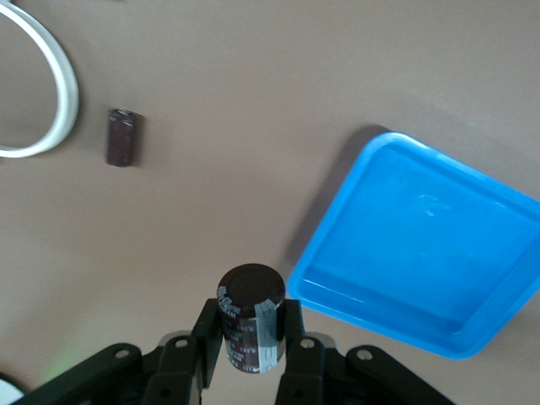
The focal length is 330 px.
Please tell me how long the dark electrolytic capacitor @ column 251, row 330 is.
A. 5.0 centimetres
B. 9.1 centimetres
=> A
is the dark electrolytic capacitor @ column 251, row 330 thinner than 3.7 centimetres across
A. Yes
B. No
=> A
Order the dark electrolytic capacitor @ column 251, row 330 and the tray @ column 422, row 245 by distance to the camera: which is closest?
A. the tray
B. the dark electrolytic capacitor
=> B
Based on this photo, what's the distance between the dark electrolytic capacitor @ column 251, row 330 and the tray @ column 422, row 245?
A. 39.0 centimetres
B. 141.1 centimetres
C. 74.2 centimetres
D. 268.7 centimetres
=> A
